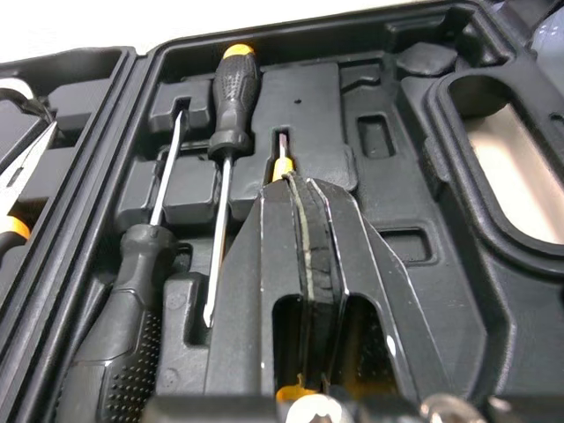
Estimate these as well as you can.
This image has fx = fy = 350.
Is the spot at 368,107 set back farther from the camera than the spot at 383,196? yep
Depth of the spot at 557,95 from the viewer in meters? 0.130 meters
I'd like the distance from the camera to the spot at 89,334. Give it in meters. 0.106 meters
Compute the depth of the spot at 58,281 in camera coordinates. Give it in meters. 0.116 meters
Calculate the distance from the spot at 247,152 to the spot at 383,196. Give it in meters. 0.060 meters
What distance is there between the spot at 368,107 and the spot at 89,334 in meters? 0.153 meters
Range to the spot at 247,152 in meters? 0.149 meters
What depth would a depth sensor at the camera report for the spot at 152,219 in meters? 0.136 meters
